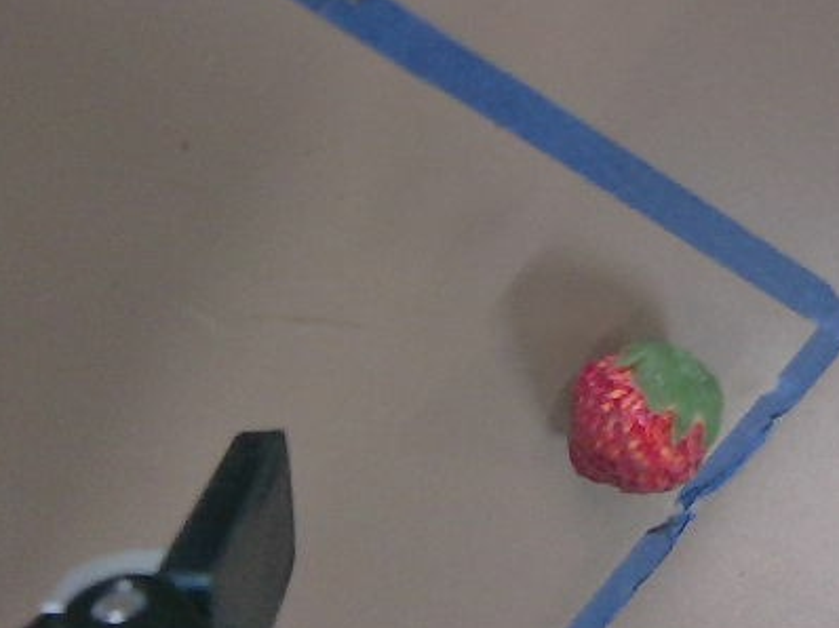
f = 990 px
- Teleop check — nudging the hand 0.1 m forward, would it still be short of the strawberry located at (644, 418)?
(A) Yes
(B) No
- (B)
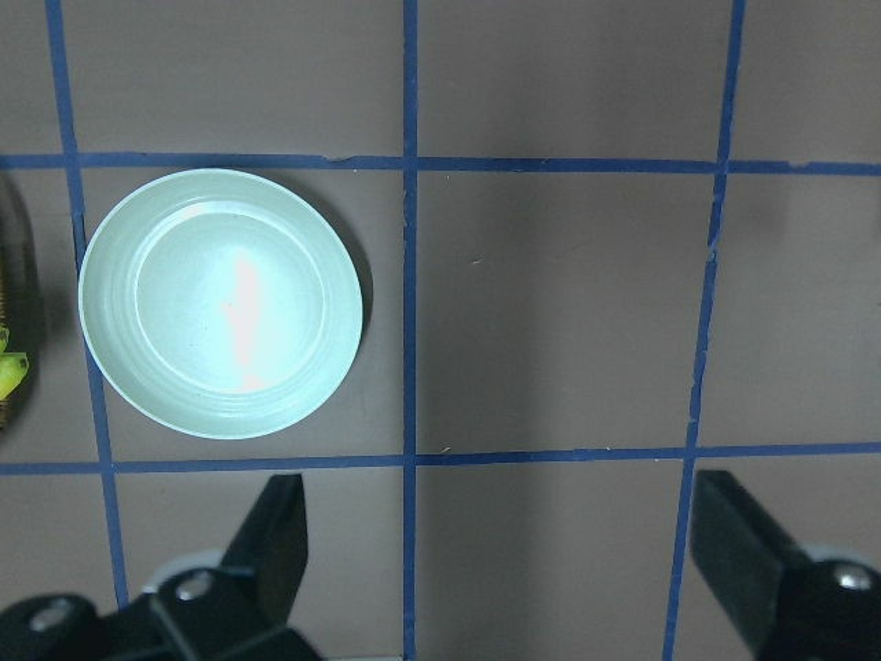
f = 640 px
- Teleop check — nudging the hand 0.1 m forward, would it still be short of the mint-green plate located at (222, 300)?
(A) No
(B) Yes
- (B)
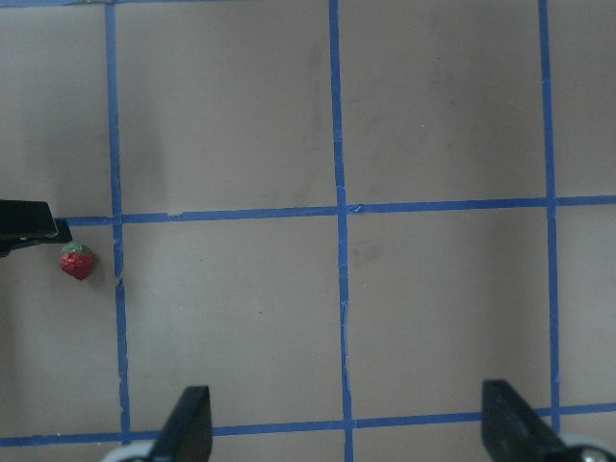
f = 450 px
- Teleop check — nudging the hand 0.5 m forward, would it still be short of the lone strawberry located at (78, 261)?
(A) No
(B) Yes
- (A)
